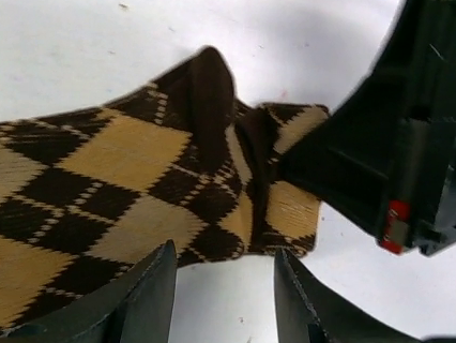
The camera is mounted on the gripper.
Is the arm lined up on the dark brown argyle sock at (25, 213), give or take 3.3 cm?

no

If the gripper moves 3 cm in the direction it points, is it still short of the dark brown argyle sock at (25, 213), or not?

no

